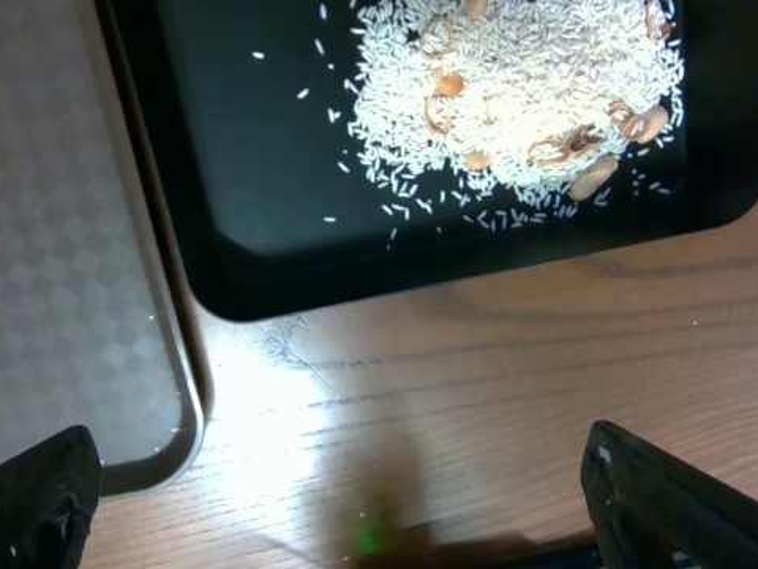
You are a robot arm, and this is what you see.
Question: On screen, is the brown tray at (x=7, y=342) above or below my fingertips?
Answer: Above

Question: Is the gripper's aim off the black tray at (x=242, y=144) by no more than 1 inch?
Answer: No

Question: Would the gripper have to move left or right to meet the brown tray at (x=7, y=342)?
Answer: left

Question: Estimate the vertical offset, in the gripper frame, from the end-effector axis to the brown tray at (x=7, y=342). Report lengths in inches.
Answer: 2.9 down

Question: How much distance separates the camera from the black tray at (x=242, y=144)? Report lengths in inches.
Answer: 10.1

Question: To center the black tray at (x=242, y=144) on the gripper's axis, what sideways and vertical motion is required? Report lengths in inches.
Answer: 1.8 left, then 1.1 up

